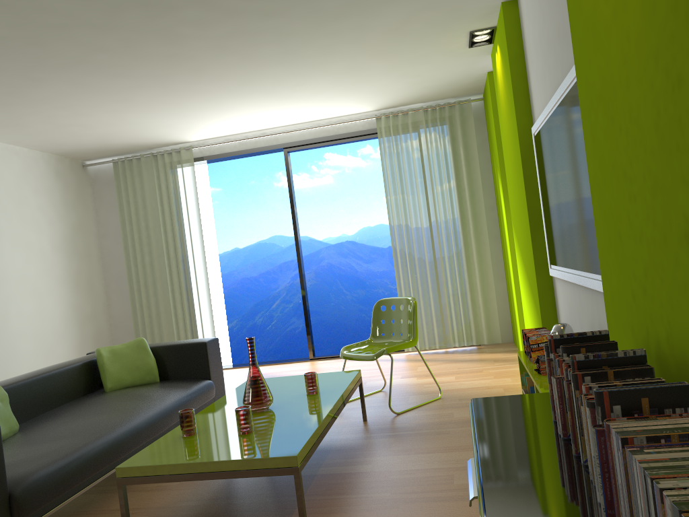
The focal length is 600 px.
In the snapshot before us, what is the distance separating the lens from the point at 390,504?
8.69 feet

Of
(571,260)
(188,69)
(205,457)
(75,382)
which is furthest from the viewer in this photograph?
(188,69)

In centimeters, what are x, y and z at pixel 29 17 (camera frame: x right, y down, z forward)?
(-173, -132, 328)

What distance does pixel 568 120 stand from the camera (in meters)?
2.65

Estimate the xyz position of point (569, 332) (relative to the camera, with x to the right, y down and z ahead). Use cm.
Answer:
(106, 35, 280)

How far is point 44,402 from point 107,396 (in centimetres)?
38

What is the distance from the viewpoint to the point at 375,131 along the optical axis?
6.54 metres

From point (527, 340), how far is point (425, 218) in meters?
3.00

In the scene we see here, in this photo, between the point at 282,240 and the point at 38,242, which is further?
the point at 282,240

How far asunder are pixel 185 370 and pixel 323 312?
27.8ft

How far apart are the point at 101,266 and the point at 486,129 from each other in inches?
186

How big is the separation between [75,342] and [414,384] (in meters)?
3.85

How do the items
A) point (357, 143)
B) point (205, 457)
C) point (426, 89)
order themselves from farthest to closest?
point (357, 143), point (426, 89), point (205, 457)

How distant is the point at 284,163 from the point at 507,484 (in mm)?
12030

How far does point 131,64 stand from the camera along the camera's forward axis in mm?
4170

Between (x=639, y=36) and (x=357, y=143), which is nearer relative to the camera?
(x=639, y=36)

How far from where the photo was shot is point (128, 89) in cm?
469

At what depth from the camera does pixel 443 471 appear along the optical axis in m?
2.96

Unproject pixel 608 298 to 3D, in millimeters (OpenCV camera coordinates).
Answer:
(908, 138, 2052)

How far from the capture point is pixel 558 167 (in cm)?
304

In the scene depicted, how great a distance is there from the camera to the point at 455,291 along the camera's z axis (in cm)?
632

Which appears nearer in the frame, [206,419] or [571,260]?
[571,260]

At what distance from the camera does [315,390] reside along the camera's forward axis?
3478 mm
